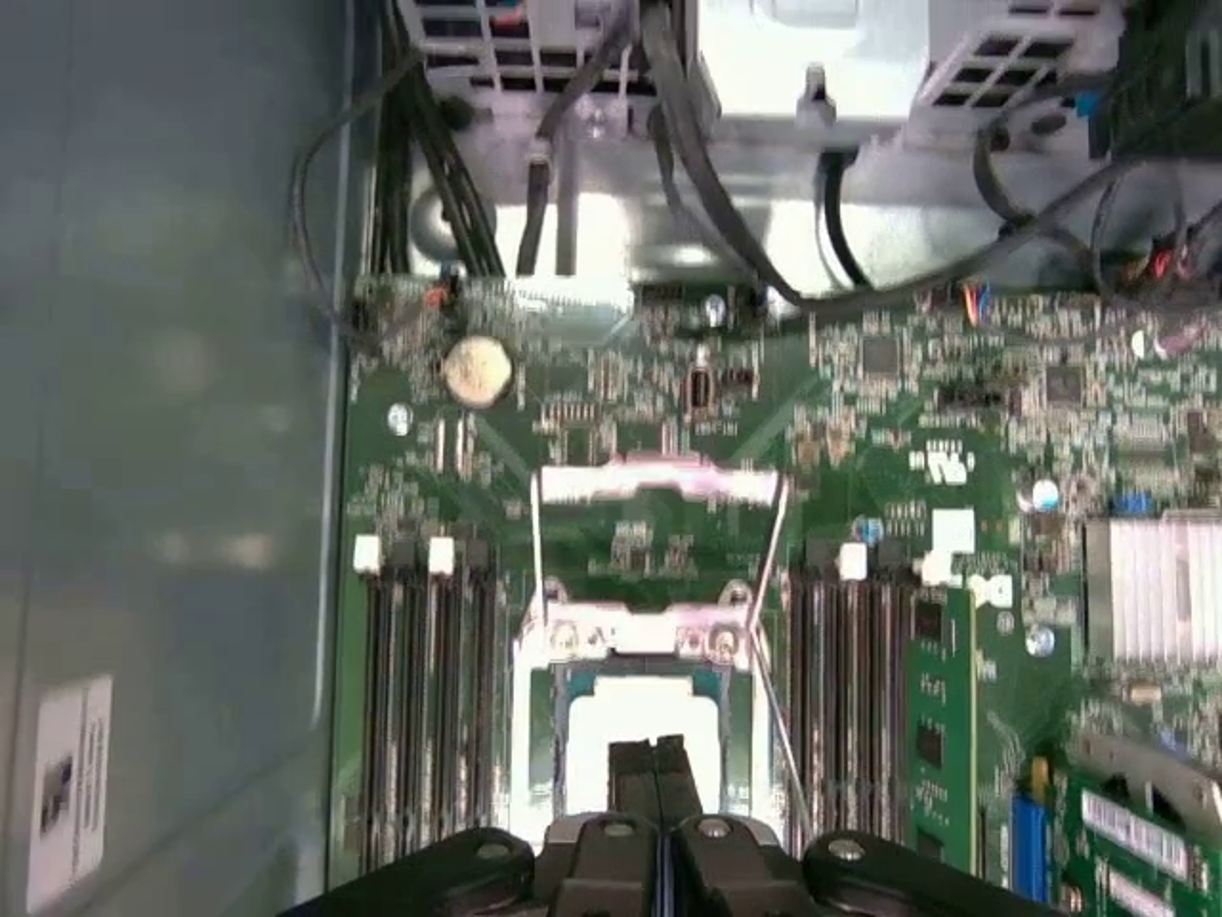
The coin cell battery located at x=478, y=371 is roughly 2.1 centimetres across.
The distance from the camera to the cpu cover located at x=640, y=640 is 22.0 centimetres.
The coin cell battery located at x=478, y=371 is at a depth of 22.4 centimetres.
